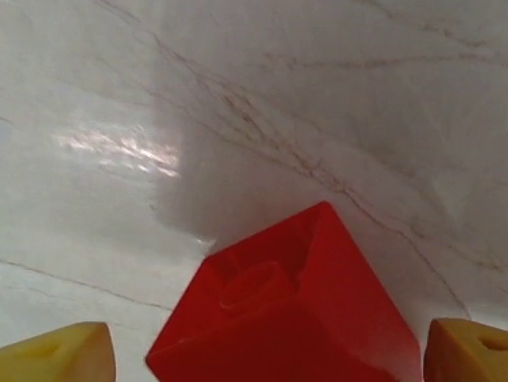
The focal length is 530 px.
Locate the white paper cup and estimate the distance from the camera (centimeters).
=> I can't answer that: there isn't a white paper cup in the photo.
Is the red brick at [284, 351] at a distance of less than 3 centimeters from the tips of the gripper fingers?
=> yes
